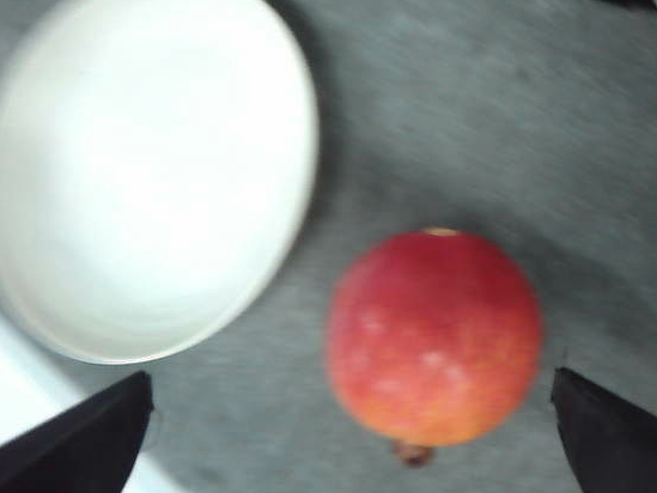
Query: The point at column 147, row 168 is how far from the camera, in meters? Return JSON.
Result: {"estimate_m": 0.30}
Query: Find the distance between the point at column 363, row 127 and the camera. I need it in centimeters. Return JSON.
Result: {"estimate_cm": 26}
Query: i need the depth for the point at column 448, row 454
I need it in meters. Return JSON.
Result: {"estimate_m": 0.23}
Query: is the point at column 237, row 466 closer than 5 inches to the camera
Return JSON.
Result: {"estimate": false}
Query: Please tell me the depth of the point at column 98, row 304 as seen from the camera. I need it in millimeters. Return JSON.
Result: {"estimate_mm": 295}
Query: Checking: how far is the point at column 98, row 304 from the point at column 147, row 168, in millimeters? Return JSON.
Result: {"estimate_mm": 78}
